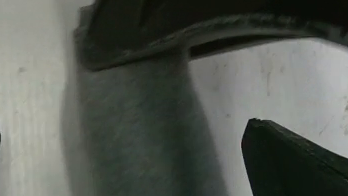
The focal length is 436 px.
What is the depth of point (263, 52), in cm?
22.6
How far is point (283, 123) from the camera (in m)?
0.22
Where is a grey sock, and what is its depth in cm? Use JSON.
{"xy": [157, 176], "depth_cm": 14.9}
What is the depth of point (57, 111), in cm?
17.9
